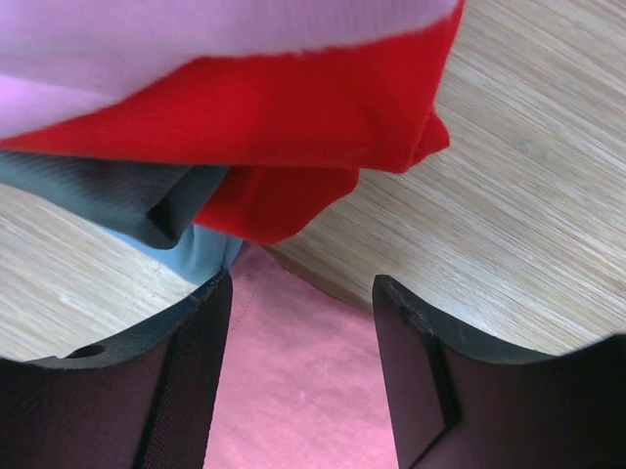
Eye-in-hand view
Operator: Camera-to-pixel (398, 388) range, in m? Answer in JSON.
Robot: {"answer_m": 0.109}
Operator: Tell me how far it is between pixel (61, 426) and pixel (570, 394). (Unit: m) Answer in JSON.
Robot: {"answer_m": 0.064}
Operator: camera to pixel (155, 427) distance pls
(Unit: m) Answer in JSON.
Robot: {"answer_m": 0.072}
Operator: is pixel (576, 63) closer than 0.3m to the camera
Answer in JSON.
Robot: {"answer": true}
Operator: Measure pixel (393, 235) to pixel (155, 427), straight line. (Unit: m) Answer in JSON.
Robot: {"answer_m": 0.113}
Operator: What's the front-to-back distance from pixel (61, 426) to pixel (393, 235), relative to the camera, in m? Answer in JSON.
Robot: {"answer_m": 0.109}
